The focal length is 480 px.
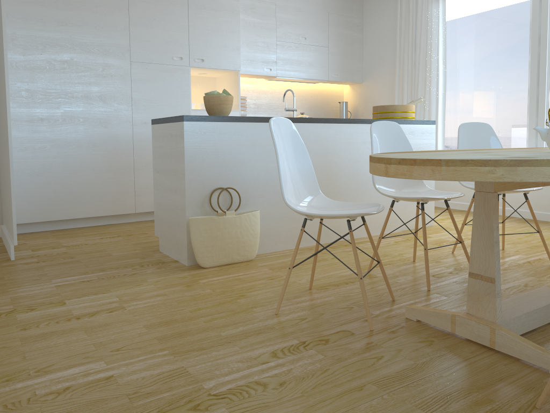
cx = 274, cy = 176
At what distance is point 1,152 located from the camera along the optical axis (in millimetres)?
3756

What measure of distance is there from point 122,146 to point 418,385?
12.1 feet

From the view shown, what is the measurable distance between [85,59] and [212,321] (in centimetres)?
314

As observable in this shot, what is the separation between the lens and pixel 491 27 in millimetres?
4959

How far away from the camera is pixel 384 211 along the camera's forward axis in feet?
13.0

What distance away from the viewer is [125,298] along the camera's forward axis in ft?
7.88

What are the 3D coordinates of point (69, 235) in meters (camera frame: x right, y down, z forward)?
(-1.76, 0.50, 4.07)

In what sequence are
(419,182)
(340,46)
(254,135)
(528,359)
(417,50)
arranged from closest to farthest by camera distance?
(528,359), (419,182), (254,135), (417,50), (340,46)

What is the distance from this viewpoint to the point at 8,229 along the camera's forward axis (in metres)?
3.59

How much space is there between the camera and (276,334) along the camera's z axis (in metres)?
1.93

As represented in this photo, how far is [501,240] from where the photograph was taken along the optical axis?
3677 mm

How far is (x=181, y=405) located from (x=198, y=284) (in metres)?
1.22

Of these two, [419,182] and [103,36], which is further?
[103,36]

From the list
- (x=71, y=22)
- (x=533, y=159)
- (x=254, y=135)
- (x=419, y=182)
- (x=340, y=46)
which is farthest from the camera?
(x=340, y=46)

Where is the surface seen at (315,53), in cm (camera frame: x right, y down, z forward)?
(51, -154, 597)

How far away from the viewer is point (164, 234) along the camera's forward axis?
3332 mm

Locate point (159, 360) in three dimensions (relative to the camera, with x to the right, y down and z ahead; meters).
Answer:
(-0.42, 0.66, 1.72)

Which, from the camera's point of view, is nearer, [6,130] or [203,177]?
[203,177]

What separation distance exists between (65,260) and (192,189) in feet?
3.36

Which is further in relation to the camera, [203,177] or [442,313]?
[203,177]

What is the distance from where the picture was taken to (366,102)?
6.40 m

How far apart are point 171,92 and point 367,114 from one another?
9.23 ft

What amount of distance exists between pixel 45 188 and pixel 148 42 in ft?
5.46
